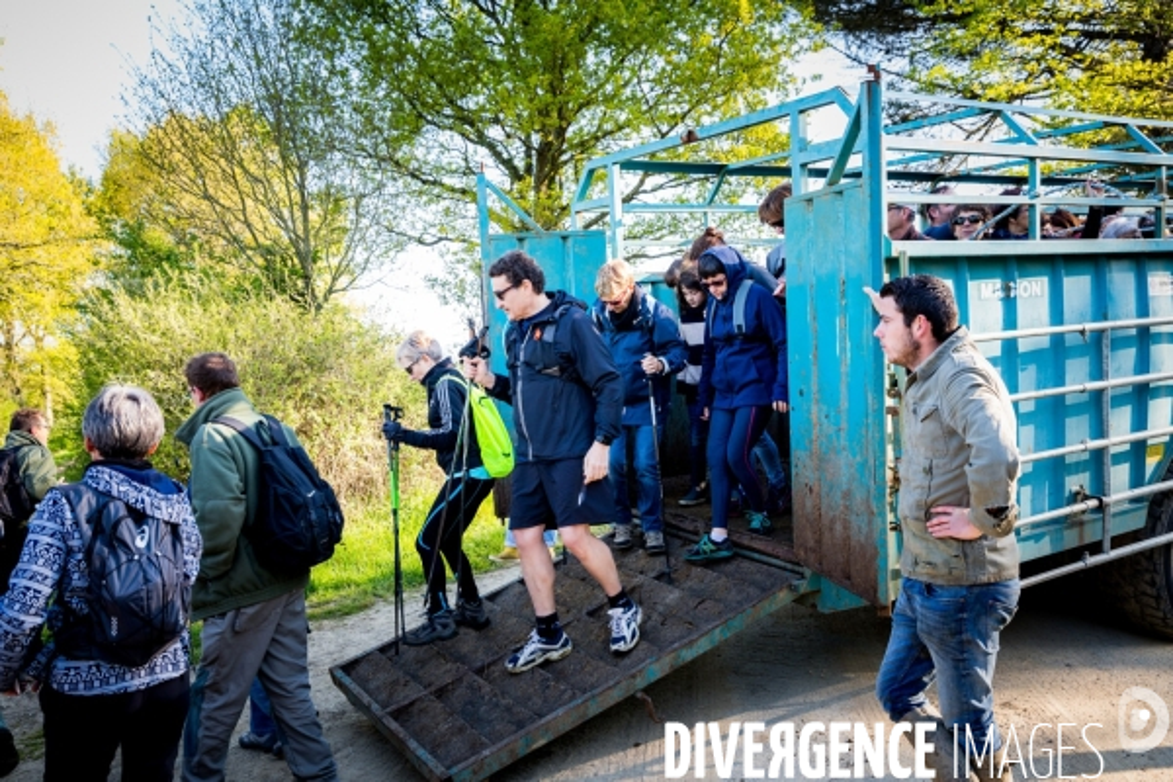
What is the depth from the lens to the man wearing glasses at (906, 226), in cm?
487.1
